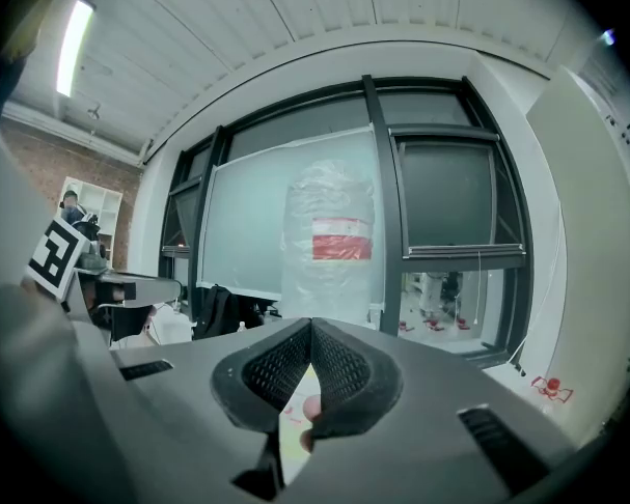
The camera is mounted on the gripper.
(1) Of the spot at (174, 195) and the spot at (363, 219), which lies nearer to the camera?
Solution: The spot at (363, 219).
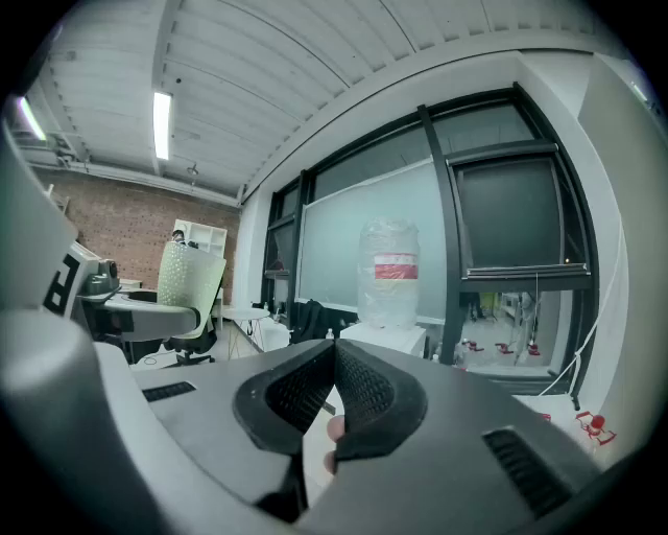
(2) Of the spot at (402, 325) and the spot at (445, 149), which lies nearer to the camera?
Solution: The spot at (402, 325).
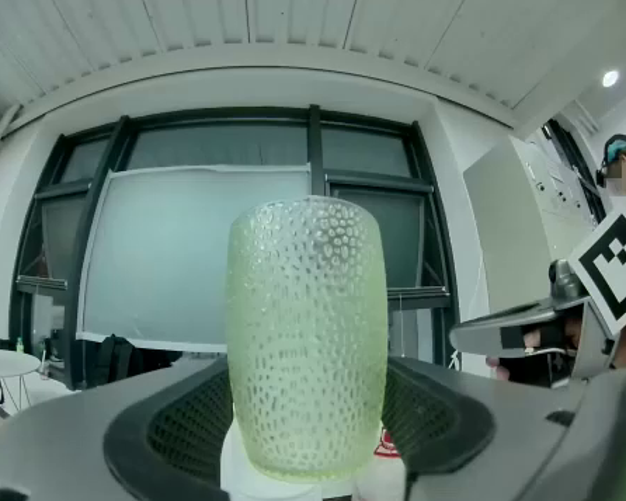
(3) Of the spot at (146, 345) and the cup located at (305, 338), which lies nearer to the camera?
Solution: The cup located at (305, 338).
